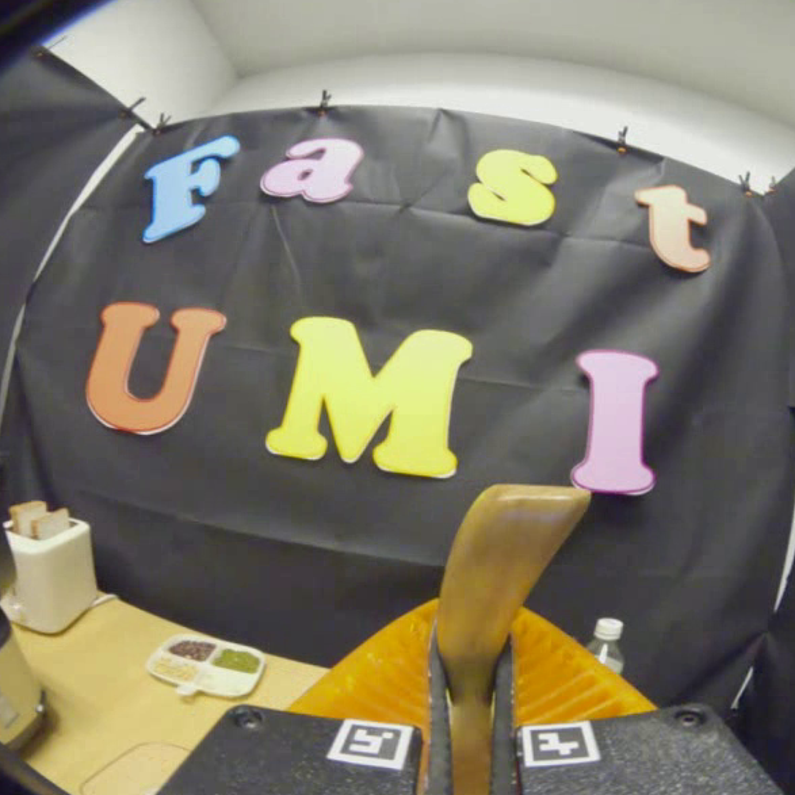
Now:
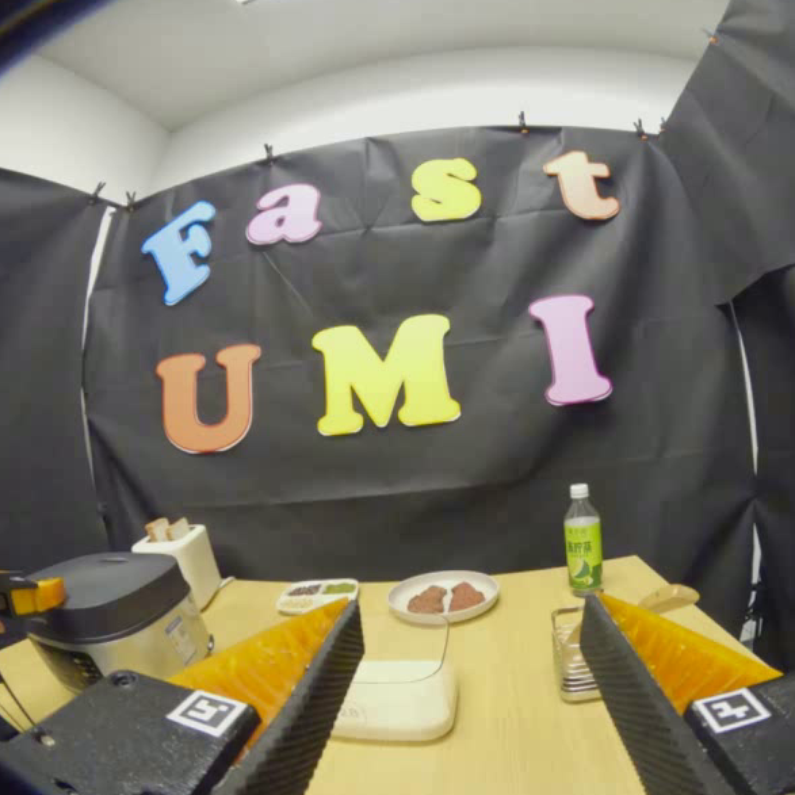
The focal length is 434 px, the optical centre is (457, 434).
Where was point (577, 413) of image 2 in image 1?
[603, 505]
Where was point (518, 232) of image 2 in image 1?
[586, 260]
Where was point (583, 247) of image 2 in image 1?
[659, 299]
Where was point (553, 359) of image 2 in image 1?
[592, 431]
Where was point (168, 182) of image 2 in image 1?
[208, 113]
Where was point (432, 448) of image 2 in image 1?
[406, 507]
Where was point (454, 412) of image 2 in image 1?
[447, 467]
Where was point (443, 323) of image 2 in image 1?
[464, 348]
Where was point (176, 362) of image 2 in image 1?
[127, 310]
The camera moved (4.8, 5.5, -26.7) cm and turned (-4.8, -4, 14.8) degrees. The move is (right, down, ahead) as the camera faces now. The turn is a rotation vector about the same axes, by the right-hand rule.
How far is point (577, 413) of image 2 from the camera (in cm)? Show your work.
Same point in image 1: (603, 505)
Lens distortion: too large to triangulate
Depth by eye ≈ 100.1 cm
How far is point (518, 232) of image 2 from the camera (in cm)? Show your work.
Same point in image 1: (586, 260)
Lens distortion: too large to triangulate
Depth by eye ≈ 103.1 cm
